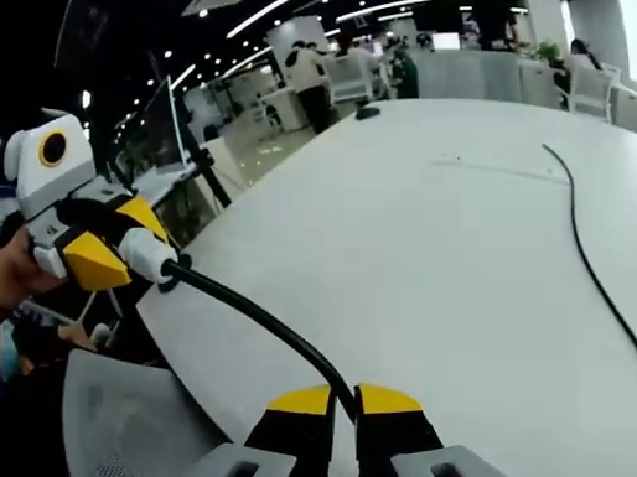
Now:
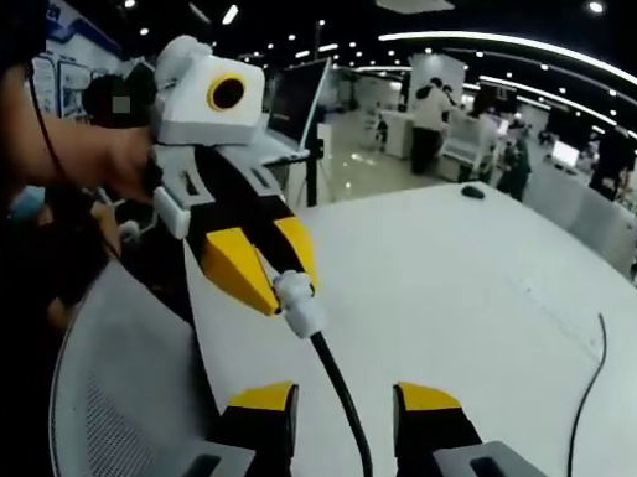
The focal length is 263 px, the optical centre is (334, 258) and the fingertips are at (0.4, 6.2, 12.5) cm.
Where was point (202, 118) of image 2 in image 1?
[46, 179]
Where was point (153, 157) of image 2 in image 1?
[28, 233]
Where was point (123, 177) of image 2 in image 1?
[28, 272]
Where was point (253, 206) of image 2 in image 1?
[99, 211]
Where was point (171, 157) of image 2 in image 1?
[39, 223]
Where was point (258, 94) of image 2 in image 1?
[82, 136]
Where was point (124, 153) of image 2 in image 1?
[17, 250]
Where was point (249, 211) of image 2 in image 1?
[95, 216]
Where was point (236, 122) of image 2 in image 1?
[73, 165]
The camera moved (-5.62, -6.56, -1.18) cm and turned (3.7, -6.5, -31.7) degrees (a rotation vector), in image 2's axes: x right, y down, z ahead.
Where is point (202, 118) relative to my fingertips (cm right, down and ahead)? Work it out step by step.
In image 1: (46, 179)
Lens distortion: too large to triangulate
Estimated depth ≈ 13.8 cm
Right of the camera ≈ -8.6 cm
Down from the camera ≈ -9.1 cm
From the fingertips = (right, down, depth) − fingertips = (-8.6, -9.1, 13.8) − (0.4, 6.2, 12.5) = (-9.0, -15.3, 1.3) cm
Between the fingers? no
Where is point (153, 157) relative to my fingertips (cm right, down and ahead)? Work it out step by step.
In image 1: (28, 233)
Lens distortion: too large to triangulate
Estimated depth ≈ 13.0 cm
Right of the camera ≈ -11.7 cm
Down from the camera ≈ -6.4 cm
From the fingertips = (right, down, depth) − fingertips = (-11.7, -6.4, 13.0) − (0.4, 6.2, 12.5) = (-12.1, -12.6, 0.5) cm
Between the fingers? no
